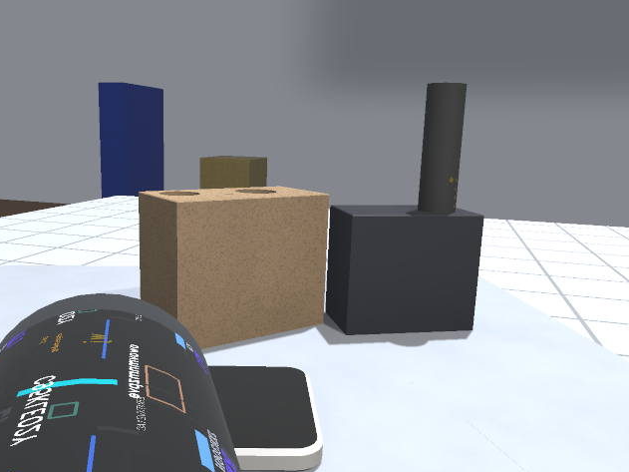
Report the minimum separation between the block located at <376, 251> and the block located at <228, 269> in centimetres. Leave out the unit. 0.7
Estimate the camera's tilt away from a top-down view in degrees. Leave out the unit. 80
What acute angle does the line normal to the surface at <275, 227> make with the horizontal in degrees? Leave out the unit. 0
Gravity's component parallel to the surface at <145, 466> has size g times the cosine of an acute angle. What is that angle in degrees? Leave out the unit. 71
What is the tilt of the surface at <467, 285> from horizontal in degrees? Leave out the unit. 90
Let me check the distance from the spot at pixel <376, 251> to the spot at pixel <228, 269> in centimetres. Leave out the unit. 8.0
